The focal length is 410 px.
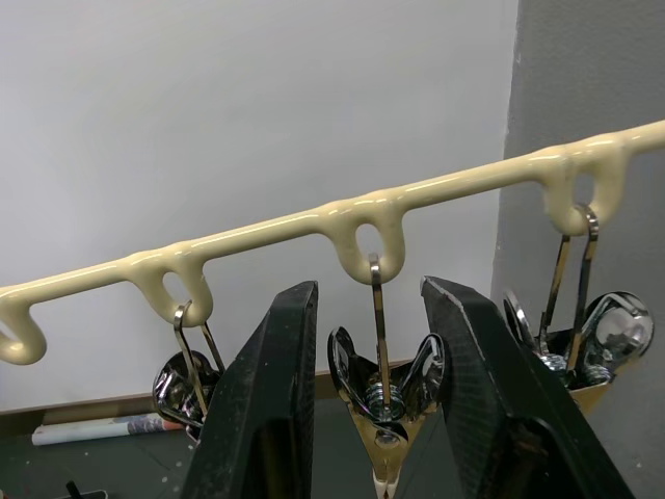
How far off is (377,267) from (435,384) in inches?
1.30

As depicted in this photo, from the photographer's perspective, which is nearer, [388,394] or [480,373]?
[480,373]

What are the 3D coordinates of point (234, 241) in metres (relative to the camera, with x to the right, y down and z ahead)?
(-0.028, -0.002, 0.111)

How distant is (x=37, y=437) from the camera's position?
942 millimetres

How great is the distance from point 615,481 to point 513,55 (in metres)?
0.827

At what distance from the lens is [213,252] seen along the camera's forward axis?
0.364ft

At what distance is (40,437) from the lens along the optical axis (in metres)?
0.942

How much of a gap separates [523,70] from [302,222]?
772 mm

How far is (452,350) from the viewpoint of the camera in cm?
8.2

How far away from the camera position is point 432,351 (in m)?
0.088

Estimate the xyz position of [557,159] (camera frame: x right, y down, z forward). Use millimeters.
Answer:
(58, -23, 105)

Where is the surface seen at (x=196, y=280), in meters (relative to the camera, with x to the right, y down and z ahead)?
(-0.039, 0.009, 0.112)

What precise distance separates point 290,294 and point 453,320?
35mm

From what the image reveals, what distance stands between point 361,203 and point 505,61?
76.9cm

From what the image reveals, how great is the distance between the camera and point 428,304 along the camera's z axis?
0.098 m

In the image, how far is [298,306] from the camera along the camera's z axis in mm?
82

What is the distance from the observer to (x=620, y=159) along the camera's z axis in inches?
4.17

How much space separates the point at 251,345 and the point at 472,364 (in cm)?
4.0

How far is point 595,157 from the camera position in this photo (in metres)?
0.106
